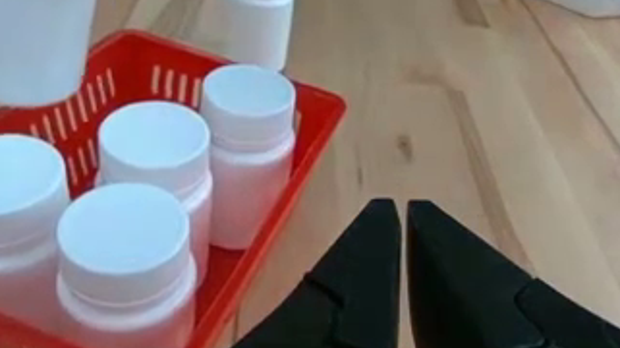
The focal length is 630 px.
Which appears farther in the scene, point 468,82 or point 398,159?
point 468,82

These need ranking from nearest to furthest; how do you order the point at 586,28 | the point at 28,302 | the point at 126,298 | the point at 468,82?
the point at 126,298, the point at 28,302, the point at 468,82, the point at 586,28

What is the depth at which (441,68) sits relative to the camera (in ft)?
1.40

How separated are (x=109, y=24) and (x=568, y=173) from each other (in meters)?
0.30

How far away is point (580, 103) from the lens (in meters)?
0.41

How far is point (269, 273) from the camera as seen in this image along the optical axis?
10.68 inches

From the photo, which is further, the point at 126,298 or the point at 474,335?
the point at 126,298

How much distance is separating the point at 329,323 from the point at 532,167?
0.32m

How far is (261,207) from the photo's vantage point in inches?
10.02

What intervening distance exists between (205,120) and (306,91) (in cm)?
6.5

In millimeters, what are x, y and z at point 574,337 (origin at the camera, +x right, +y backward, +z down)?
(26, -61, 16)

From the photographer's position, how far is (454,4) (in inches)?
20.06

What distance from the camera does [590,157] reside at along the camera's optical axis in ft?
1.21

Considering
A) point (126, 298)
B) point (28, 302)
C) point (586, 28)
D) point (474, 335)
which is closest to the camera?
point (474, 335)

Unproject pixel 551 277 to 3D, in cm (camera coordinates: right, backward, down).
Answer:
(11.3, -28.9, 4.8)

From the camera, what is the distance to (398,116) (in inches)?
14.71

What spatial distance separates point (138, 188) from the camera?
195mm

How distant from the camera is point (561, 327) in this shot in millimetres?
64

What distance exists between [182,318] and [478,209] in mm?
178

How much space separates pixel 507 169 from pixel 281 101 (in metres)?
0.17

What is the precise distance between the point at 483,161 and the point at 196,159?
0.643 ft

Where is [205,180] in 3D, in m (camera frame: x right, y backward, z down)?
(-0.035, -0.218, 0.002)

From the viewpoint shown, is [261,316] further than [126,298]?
Yes
